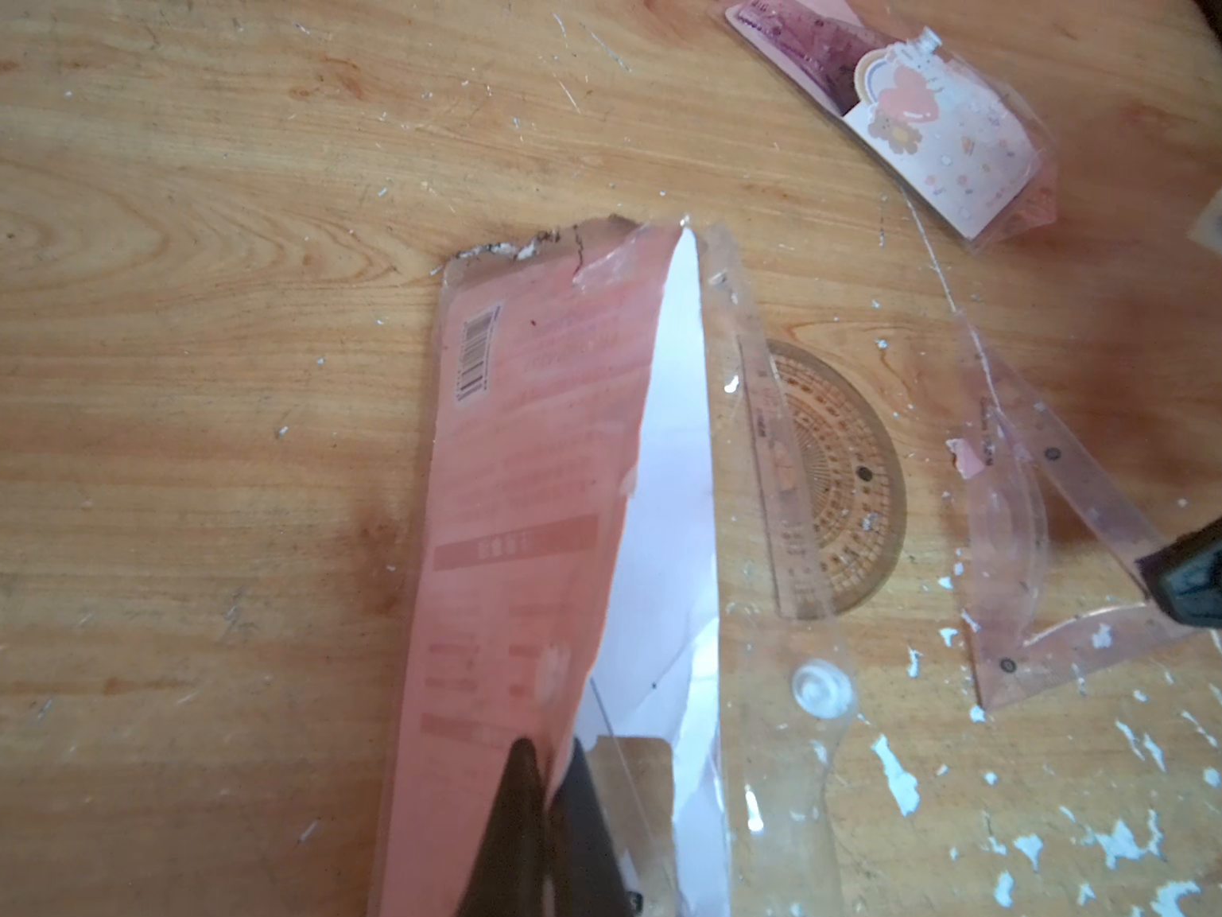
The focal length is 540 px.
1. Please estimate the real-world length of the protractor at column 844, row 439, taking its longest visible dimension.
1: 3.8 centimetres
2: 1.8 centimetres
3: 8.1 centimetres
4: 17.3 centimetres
3
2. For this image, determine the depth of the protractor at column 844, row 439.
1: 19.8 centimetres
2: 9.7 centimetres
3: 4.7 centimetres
1
